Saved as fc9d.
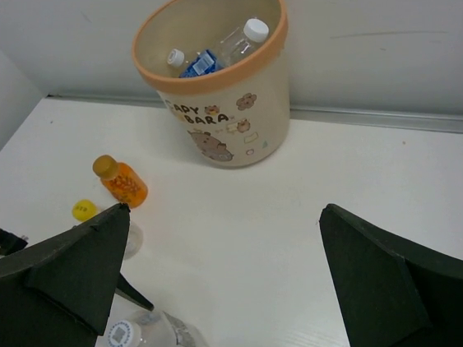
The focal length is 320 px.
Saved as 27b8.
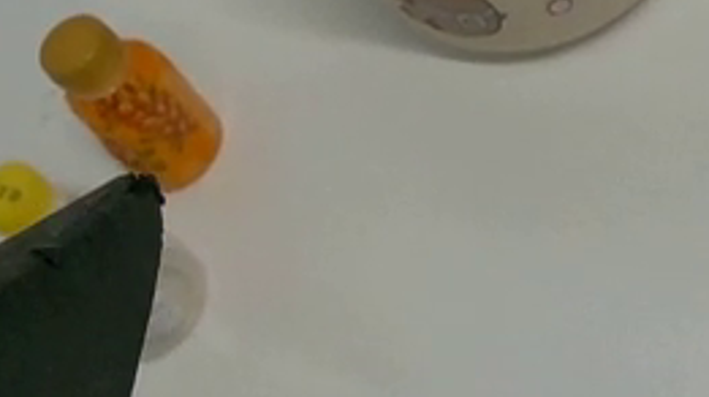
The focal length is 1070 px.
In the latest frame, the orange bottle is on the left.
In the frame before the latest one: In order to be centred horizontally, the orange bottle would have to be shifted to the right.
